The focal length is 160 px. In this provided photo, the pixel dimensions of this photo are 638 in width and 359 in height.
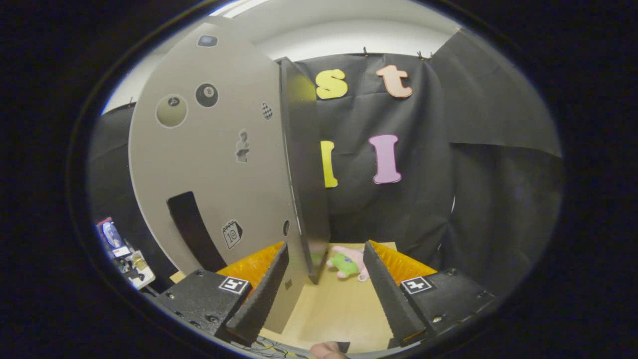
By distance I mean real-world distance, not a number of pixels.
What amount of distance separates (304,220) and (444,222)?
995 millimetres

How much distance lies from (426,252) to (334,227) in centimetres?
76.7

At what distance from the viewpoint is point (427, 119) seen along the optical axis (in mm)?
772

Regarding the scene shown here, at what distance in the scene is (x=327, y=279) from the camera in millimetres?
615

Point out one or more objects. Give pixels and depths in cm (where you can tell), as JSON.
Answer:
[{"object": "grey shoe cabinet door", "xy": [214, 159]}, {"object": "pink-and-green plush toy", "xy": [348, 264], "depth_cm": 60.8}]

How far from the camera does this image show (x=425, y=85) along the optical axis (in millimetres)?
700

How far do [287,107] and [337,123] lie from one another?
585 millimetres

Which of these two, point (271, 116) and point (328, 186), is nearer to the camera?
point (271, 116)

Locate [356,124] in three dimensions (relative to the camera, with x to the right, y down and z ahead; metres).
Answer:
(0.192, -0.416, 0.887)

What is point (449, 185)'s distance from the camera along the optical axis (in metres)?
0.821

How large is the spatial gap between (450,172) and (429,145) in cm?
24.0

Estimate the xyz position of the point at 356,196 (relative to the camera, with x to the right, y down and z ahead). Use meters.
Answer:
(0.206, 0.075, 0.997)

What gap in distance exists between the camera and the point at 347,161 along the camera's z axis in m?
0.958

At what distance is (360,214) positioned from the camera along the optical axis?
102.4 centimetres

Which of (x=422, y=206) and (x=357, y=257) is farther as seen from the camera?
(x=422, y=206)

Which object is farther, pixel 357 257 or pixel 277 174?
pixel 357 257

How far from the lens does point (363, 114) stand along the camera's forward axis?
857mm

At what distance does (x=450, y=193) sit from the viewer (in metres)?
0.828
